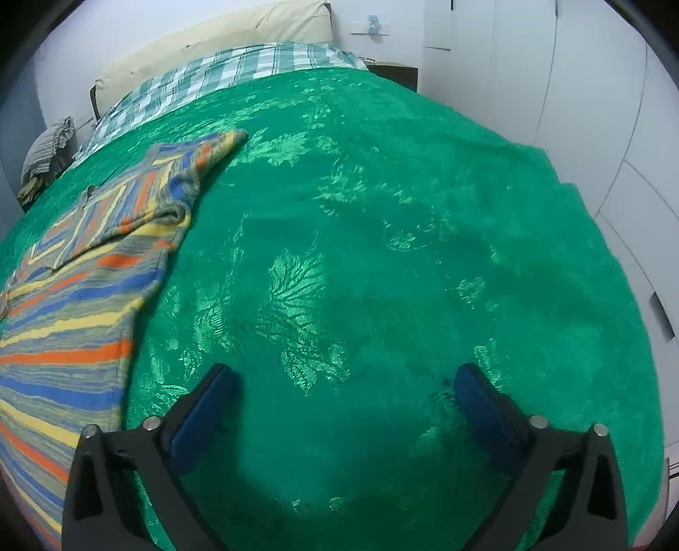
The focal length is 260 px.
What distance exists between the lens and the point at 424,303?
0.400ft

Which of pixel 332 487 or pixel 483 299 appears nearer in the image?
pixel 332 487

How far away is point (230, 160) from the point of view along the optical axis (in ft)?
0.763

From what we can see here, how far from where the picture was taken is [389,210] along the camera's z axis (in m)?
0.163

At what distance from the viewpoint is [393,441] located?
0.089 m

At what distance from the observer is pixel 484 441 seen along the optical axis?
0.227 feet

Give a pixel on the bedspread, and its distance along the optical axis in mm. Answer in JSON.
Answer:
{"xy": [382, 254], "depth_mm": 141}

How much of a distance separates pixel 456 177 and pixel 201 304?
0.210m

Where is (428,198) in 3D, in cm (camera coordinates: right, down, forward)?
(6.1, -6.7, 17.2)

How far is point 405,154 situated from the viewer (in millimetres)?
209

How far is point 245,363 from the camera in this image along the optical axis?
0.353ft

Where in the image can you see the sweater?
(72, 305)

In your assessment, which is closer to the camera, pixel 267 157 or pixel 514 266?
pixel 514 266

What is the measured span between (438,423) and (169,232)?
0.203 meters

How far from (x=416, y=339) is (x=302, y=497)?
0.272 ft

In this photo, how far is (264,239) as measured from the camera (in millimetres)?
152

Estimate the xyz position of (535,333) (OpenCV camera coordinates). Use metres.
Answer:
(0.100, 0.022, 0.108)

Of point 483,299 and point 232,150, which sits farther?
point 232,150

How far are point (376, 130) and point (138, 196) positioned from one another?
0.262 metres
